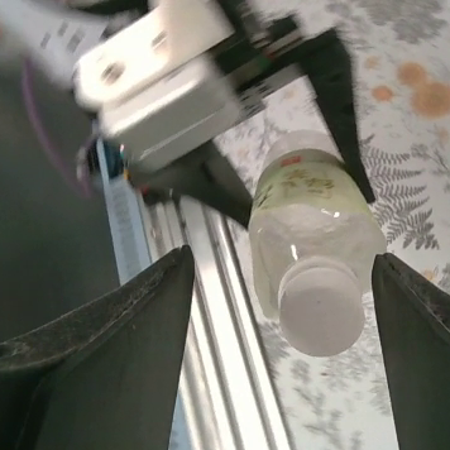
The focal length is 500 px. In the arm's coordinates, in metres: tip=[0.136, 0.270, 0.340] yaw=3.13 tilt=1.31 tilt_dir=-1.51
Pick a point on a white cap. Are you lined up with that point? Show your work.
White cap: pixel (317, 311)
Going straight down, the gripper lands at: (302, 282)
Error right in the picture ~ 0.004 m
Error up in the picture ~ -0.010 m
Picture right, in the arm's axes = (cos(yaw), sin(yaw)) = (cos(3.13), sin(3.13)) = (-1.000, 0.012)
Picture up, in the arm's axes = (-sin(yaw), cos(yaw)) = (-0.012, -1.000)
Move = error right * picture right + error up * picture up = 0.004 * (-1.000, 0.012) + (-0.010) * (-0.012, -1.000) = (-0.004, 0.010) m
New position = tip + move = (0.136, 0.270) + (-0.004, 0.010) = (0.132, 0.280) m
Distance to move = sqrt((-0.004)**2 + 0.010**2) = 0.011 m
Lined up (within 0.02 m)? 0.011 < 0.02, so yes
